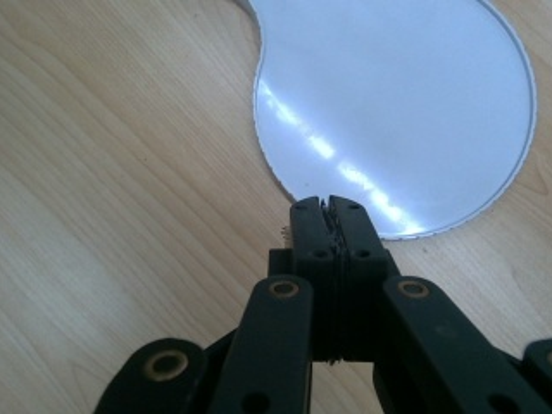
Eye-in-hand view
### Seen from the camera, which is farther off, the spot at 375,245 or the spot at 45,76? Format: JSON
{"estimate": "spot at 45,76"}

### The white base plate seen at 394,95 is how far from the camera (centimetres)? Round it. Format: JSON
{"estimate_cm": 22}

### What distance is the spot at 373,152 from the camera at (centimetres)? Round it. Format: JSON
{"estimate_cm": 22}

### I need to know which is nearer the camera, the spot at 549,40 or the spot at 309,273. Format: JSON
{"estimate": "spot at 309,273"}

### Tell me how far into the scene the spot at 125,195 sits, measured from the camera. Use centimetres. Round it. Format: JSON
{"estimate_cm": 24}

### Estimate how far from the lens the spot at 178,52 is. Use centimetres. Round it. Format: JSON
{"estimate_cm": 25}

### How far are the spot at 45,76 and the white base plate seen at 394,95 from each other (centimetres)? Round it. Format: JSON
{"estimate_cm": 23}

